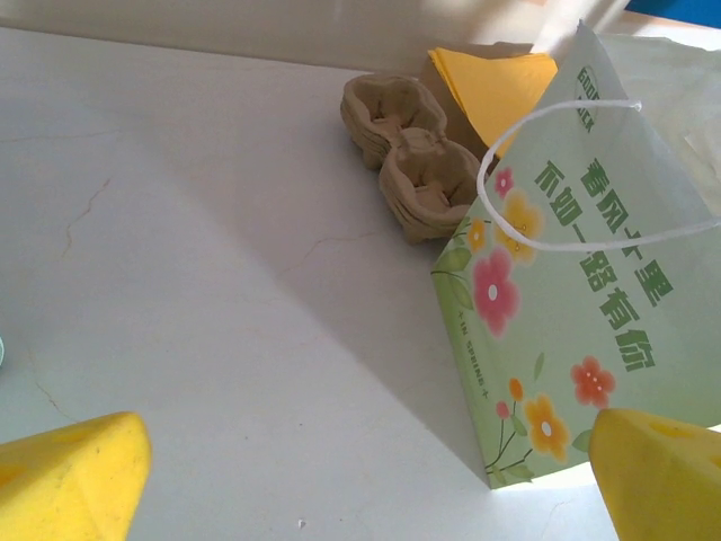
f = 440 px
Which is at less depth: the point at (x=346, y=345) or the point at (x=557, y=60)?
the point at (x=346, y=345)
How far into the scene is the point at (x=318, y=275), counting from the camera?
16.6 inches
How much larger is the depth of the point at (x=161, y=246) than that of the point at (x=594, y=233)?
5.9 inches
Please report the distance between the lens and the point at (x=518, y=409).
12.5 inches
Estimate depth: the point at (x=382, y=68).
25.7 inches
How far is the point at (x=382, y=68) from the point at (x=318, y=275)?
15.3 inches
